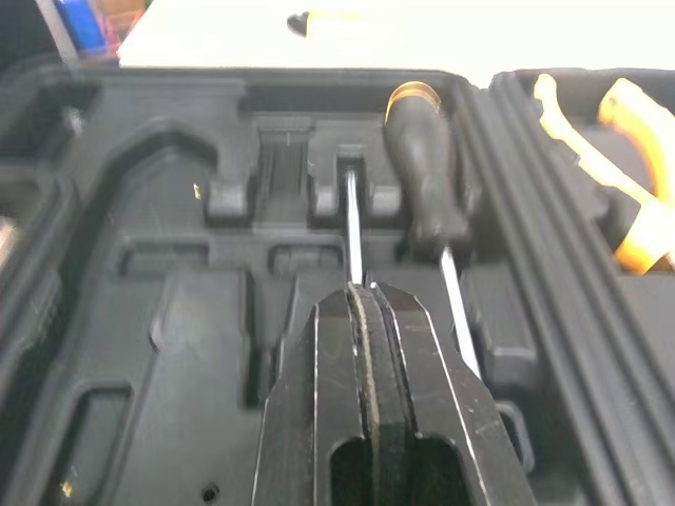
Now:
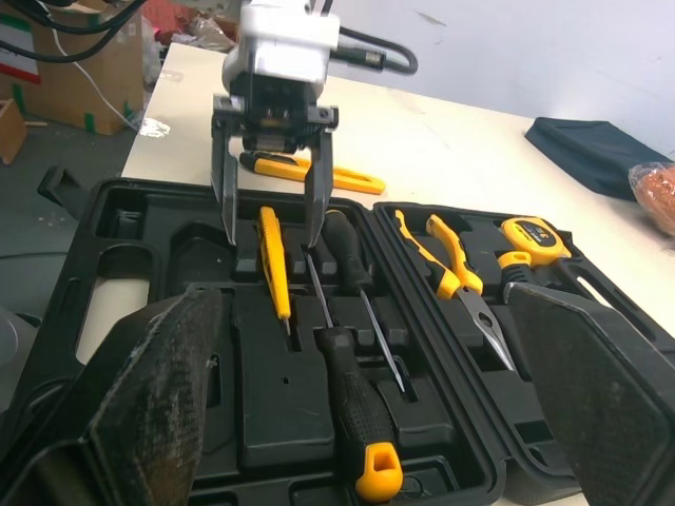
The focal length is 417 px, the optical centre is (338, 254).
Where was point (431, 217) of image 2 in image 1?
[613, 90]
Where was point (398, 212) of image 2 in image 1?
[544, 82]
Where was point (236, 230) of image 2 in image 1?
[226, 137]
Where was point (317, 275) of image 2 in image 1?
[360, 217]
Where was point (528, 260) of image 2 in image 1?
out of view
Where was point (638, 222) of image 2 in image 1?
out of view
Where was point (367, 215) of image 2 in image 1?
[478, 95]
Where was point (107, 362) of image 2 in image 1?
on the gripper
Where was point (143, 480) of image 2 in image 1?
on the gripper
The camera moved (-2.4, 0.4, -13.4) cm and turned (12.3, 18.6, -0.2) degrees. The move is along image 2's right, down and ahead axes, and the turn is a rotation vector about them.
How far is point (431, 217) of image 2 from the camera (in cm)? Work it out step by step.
Match in image 1: (613, 90)
Lens distortion: small
Corrected for the turn = (613, 90) rotated by (-12.3, -18.6, 0.2) degrees = (440, 202)
Shift in y = 202 − 217 = -15 px
Pixels from centre = 202 − 254 = -52 px
Depth = (focal length × move down − pixels from centre × move ahead) ÷ shift = (417 × 0.4 − (-52) × (-13.4)) ÷ (-15) = (166.8 − 696.8) ÷ (-15) = -530 ÷ (-15) = 35.3 cm
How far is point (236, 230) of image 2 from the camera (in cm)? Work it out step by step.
Match in image 1: (226, 137)
Lens distortion: small
Corrected for the turn = (226, 137) rotated by (-12.3, -18.6, 0.2) degrees = (69, 219)
Shift in x = 69 − 236 = -167 px
Pixels from centre = 69 − 338 = -269 px
Depth = (focal length × move right − pixels from centre × move ahead) ÷ shift = (417 × (-2.4) − (-269) × (-13.4)) ÷ (-167) = (-1000.8 − 3604.6) ÷ (-167) = -4605.4 ÷ (-167) = 27.6 cm
